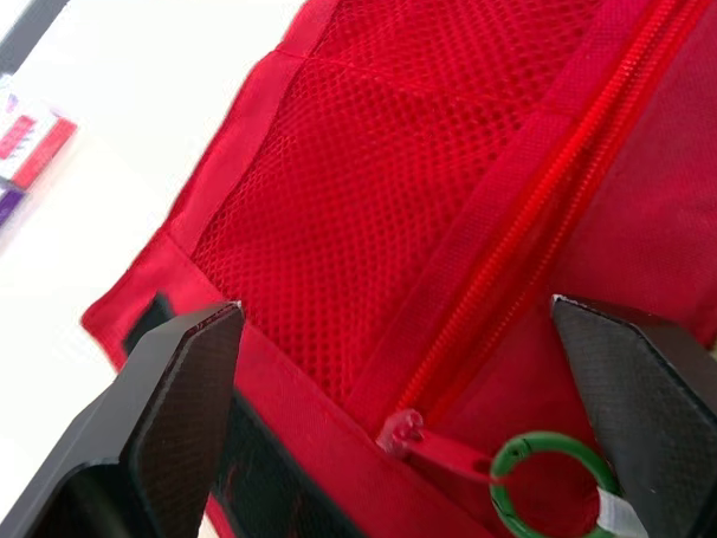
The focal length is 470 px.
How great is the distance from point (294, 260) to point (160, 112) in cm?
15.7

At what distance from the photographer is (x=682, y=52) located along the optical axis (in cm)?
9.9

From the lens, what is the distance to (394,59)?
0.14 m

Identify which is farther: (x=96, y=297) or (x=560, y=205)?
(x=96, y=297)

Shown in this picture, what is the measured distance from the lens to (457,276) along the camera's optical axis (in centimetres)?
10.4

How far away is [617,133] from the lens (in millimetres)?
98

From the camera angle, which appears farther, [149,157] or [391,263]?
[149,157]

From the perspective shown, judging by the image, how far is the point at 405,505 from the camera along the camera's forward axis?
0.09 metres

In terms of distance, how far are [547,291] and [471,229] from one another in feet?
0.07

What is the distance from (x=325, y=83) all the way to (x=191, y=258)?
0.08 m

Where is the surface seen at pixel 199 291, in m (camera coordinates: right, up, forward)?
(-0.053, -0.008, 0.154)

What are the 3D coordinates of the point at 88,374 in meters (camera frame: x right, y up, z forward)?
(-0.106, -0.041, 0.180)

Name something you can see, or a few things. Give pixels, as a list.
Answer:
- green ring (546, 487)

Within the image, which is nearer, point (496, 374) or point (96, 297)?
point (496, 374)

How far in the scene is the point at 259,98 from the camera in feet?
0.58

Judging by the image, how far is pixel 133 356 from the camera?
7.2 centimetres

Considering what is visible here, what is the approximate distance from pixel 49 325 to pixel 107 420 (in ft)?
0.61

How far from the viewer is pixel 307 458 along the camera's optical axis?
107 mm
